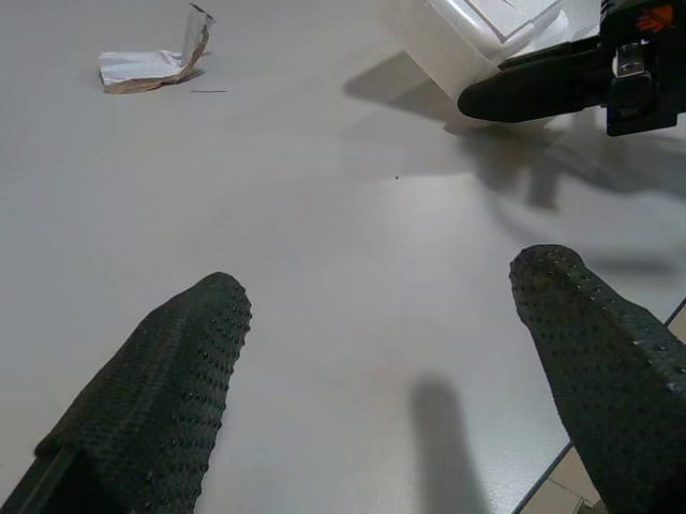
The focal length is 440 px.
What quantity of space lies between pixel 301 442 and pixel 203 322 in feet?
0.223

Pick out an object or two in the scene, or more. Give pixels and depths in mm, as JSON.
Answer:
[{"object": "wrapper", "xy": [151, 64], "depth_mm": 277}]

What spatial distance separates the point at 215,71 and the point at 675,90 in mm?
251

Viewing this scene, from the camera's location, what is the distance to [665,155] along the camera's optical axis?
22.2 cm

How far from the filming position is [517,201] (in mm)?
199

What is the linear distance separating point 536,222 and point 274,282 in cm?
11.7

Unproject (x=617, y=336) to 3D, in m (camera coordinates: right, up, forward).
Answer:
(0.042, -0.012, 0.065)

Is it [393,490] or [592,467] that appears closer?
[592,467]

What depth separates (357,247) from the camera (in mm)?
178

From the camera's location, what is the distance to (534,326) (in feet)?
0.301

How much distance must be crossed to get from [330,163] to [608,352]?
0.554 ft

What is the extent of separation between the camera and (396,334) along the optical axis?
152 millimetres

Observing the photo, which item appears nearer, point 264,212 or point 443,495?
point 443,495

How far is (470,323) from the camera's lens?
155 millimetres

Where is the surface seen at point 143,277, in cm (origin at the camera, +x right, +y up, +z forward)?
(-7.7, -0.7, 16.8)

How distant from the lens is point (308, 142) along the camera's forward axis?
22.8 centimetres

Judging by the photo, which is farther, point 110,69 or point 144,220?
point 110,69

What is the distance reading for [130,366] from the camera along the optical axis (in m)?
0.064
